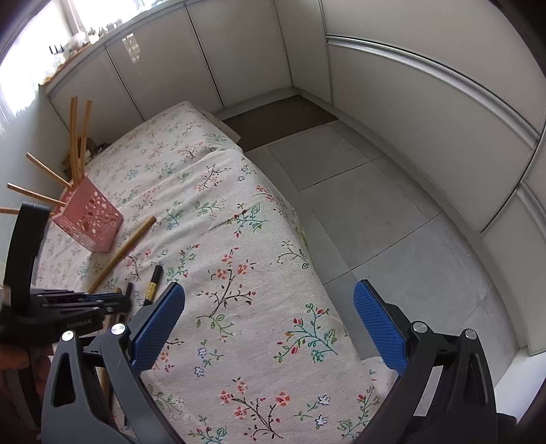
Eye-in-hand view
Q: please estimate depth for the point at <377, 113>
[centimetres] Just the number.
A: 54.2
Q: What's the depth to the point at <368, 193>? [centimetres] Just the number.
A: 58.2
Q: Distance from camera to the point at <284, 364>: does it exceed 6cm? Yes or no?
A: Yes
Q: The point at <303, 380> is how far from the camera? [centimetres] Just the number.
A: 12.1
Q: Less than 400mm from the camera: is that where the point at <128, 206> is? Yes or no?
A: Yes
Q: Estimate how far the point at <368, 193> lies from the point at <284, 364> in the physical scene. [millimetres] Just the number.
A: 571
